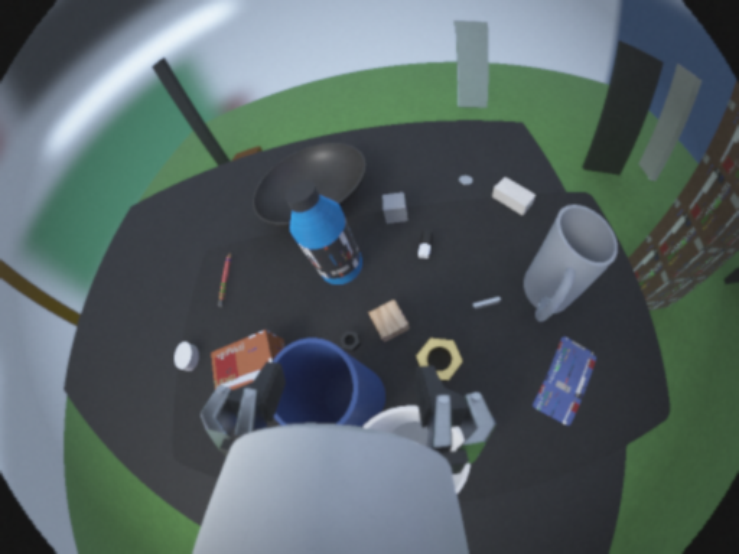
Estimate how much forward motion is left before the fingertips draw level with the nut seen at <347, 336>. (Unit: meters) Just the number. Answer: 0.134
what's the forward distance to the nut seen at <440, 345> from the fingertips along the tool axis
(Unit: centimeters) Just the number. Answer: 9.8
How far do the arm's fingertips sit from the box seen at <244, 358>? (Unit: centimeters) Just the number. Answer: 18.0
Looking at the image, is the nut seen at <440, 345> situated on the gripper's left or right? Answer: right
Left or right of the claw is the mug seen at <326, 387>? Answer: left
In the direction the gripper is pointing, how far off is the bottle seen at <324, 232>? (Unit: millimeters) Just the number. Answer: 138
